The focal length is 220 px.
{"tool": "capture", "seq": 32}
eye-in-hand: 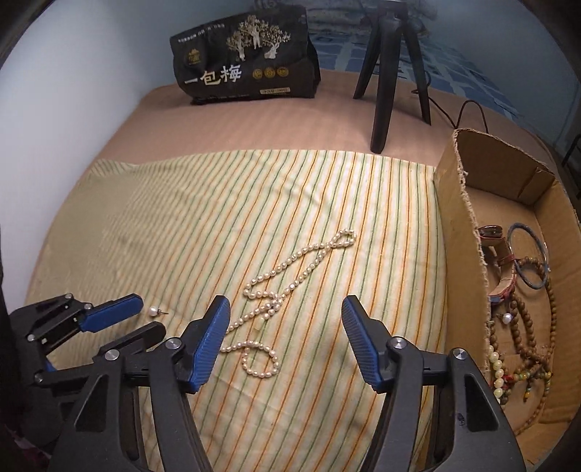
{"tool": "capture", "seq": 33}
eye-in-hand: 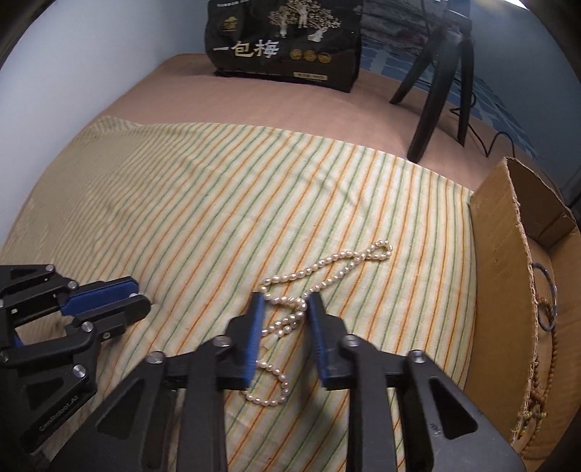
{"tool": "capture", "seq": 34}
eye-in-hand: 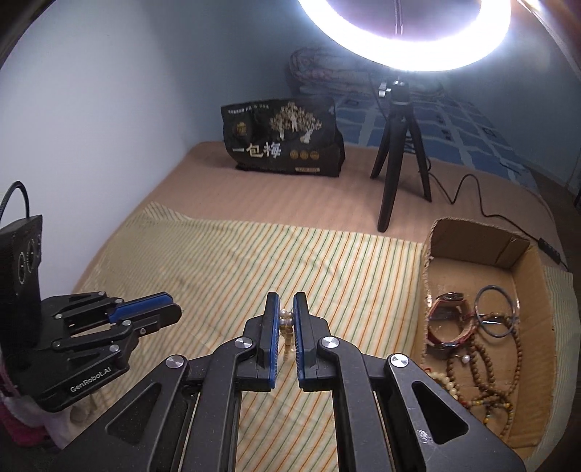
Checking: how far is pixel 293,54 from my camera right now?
about 75.9 centimetres
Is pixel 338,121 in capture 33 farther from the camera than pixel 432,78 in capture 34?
no
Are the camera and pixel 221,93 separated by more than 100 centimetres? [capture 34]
no
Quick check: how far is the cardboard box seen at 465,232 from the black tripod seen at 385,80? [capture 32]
about 17.1 centimetres
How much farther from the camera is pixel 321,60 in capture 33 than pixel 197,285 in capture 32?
5.2 centimetres
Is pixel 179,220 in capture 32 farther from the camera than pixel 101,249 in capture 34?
no
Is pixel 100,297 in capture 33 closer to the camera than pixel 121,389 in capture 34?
yes
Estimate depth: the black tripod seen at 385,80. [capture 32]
about 16.6 centimetres
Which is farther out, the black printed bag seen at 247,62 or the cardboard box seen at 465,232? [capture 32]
the black printed bag
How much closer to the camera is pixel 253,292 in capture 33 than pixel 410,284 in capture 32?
2.1 centimetres
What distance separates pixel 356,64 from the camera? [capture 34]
about 71.4 centimetres
